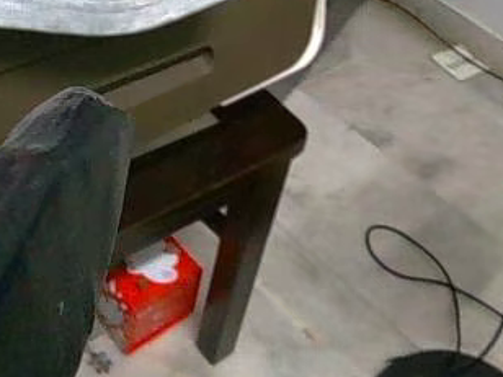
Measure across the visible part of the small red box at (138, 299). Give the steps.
True size ≈ 14.6 cm
Edge pixels: (103, 323), (195, 261)
Apparent size = √((195 - 103)² + (323 - 261)²) = 111 px
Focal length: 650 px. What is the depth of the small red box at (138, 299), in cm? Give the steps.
Distance from the camera = focal length · true size / apparent size = 650 · 14.6 / 111 = 85.5 cm
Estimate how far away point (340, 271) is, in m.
1.023
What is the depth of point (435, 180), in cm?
121.3
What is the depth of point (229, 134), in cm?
59.4
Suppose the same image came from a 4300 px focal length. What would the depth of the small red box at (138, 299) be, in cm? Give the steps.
Distance from the camera = focal length · true size / apparent size = 4300 · 14.6 / 111 = 565.6 cm
